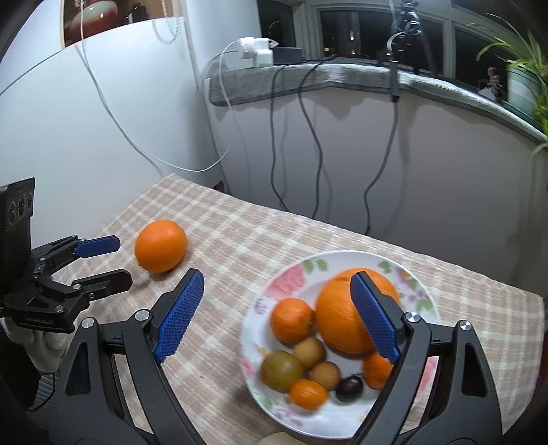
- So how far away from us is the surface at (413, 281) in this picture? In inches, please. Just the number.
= 6.6
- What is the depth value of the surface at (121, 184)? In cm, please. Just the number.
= 37.0
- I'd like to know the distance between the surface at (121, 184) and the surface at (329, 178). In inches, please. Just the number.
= 18.3
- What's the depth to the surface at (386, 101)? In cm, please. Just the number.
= 27.8
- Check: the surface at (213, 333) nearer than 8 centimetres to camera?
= no
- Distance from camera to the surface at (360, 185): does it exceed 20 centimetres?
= yes
